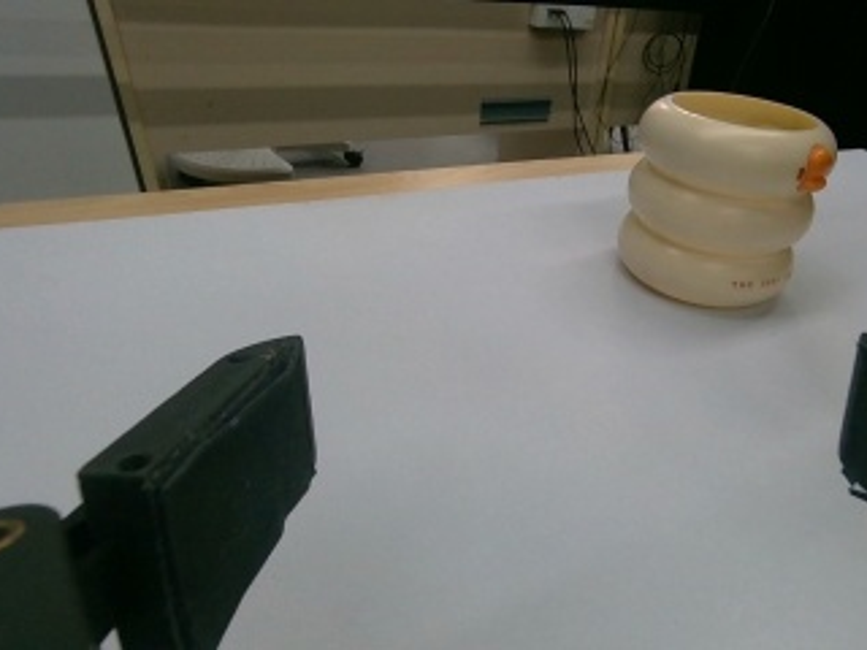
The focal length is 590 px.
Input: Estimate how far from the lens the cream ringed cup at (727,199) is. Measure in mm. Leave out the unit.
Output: 296
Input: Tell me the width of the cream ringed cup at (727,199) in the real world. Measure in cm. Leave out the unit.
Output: 9.6
